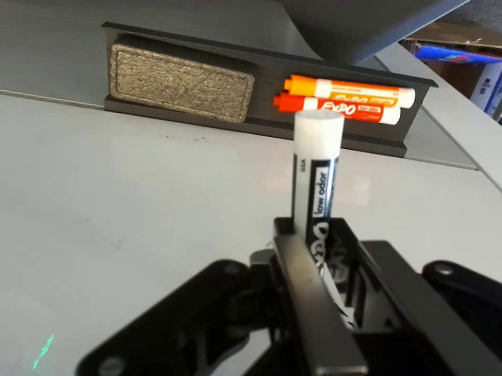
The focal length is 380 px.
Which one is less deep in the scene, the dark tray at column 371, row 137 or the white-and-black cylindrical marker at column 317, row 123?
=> The white-and-black cylindrical marker.
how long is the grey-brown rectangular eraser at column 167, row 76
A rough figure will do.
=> 5 inches.
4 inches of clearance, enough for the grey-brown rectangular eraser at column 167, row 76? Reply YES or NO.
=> YES.
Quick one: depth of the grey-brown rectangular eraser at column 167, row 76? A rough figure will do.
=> 13 inches.
